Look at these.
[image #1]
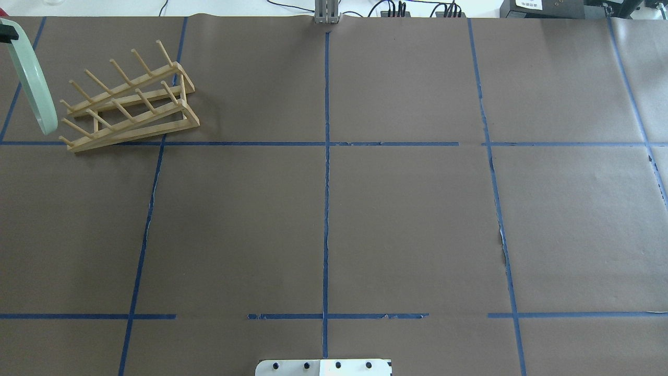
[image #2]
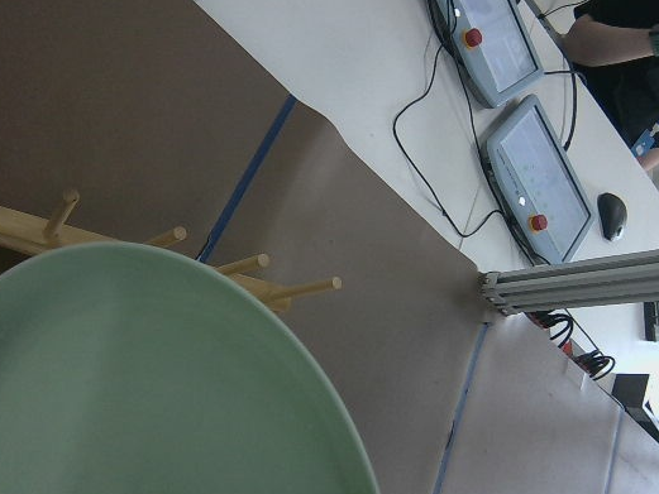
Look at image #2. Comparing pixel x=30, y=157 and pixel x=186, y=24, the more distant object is pixel x=186, y=24.
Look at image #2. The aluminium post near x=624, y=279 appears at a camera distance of 0.66 metres.
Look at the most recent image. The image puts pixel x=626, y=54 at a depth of 1.34 metres.
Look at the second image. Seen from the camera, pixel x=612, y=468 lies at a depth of 0.96 metres.
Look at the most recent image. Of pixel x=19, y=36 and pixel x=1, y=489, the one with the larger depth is pixel x=19, y=36.
